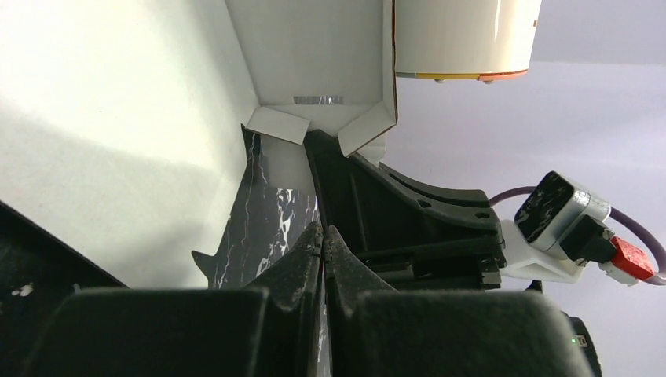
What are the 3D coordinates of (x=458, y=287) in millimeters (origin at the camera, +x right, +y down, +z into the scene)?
(73, 53, 187)

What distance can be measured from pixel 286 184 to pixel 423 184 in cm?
9.8

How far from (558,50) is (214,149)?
85.9cm

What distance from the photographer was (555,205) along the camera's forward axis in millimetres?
195

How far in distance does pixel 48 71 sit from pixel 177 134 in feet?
0.178

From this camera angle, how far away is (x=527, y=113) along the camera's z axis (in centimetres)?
76.7

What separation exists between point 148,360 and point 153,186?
0.110 meters

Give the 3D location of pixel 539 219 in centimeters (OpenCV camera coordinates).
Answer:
(12.8, 1.7, 20.3)

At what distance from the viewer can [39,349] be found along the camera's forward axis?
30mm

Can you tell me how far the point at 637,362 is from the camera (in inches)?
25.33

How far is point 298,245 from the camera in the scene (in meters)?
0.116

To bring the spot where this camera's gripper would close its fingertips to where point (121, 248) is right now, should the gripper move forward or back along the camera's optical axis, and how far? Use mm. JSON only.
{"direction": "back", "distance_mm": 35}

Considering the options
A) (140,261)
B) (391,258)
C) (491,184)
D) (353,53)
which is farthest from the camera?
(491,184)

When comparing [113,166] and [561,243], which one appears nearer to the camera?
[113,166]

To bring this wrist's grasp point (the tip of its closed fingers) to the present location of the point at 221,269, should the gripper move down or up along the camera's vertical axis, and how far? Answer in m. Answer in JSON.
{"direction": "down", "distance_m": 0.024}

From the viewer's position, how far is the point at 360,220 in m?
0.205

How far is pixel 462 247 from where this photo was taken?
0.187m

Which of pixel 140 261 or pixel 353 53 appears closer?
pixel 140 261

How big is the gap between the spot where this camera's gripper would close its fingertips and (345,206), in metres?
0.060

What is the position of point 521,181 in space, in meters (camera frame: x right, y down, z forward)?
(0.429, -0.024, 0.742)

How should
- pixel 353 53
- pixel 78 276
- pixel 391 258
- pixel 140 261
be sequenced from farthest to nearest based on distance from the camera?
pixel 391 258 > pixel 353 53 > pixel 140 261 > pixel 78 276

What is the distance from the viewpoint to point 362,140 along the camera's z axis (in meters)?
0.190

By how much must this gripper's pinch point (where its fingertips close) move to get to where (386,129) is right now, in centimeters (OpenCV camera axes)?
(3.4, -5.1, 3.2)

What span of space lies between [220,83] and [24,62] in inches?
3.53

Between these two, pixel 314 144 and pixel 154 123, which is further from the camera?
pixel 314 144

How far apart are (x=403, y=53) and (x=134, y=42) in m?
0.398

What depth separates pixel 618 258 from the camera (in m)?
0.178
